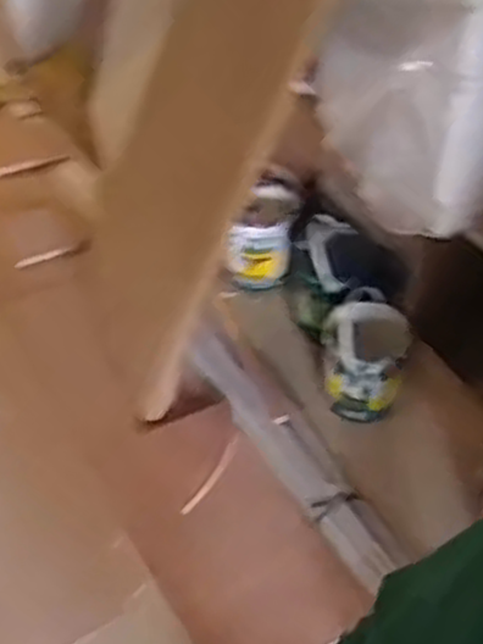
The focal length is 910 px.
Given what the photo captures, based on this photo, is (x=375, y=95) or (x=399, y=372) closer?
(x=375, y=95)

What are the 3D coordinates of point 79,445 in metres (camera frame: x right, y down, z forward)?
(-0.315, 0.245, 1.840)

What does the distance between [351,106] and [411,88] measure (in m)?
0.102

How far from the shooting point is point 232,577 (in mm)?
1683

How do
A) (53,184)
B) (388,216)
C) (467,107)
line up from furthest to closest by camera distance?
(53,184), (388,216), (467,107)

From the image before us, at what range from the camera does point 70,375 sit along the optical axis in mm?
1889

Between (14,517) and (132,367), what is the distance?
1.198 feet

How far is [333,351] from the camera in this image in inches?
68.35

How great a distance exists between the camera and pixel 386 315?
1728mm

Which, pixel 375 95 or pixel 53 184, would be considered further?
pixel 53 184

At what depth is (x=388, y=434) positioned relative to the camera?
1.791m

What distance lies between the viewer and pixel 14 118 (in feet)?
7.911

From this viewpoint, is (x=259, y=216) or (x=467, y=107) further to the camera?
(x=259, y=216)

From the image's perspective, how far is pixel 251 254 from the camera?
6.427 feet

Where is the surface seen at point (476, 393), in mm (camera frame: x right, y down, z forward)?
(473, 144, 1795)

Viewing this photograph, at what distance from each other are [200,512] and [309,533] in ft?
0.719

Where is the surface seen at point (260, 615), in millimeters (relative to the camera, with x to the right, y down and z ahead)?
(33, 524, 1611)

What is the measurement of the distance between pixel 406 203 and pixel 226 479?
685 millimetres

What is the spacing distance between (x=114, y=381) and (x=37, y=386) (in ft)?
0.483

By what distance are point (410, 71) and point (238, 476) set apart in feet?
2.922

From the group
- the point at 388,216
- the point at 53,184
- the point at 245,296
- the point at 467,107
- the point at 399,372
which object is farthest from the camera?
the point at 53,184

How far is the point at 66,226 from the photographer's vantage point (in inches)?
87.42

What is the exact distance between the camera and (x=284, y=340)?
1.874 m
